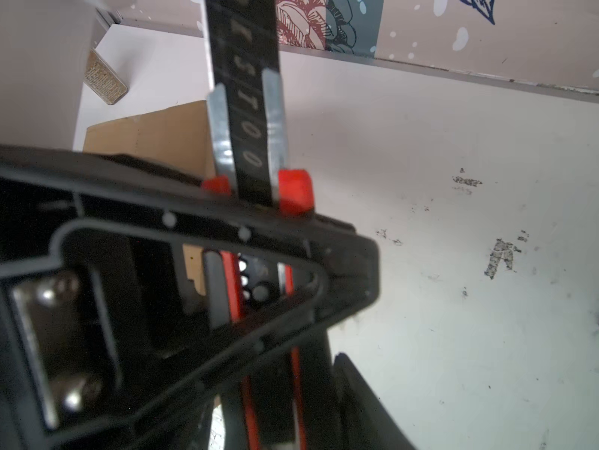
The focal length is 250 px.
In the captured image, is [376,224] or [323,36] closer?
[376,224]

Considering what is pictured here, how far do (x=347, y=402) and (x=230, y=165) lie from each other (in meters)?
0.073

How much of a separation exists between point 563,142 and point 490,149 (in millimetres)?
77

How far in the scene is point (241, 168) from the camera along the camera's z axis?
0.072m

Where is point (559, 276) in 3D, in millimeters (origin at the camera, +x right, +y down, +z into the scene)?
(272, 51, 297)

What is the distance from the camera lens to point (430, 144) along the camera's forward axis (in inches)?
14.10

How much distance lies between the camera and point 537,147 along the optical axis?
1.115 ft

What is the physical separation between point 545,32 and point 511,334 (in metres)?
0.344

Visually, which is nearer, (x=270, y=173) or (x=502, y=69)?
(x=270, y=173)

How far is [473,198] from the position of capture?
33.1 centimetres

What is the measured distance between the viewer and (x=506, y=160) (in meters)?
0.339

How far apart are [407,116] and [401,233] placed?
0.536 feet

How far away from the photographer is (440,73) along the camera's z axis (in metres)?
0.399

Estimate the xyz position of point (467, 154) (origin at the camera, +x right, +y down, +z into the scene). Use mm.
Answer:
(214, -85, 348)

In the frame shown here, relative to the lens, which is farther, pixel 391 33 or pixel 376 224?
pixel 391 33

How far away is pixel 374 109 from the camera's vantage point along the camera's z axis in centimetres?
38.6

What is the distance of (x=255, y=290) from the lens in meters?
0.071
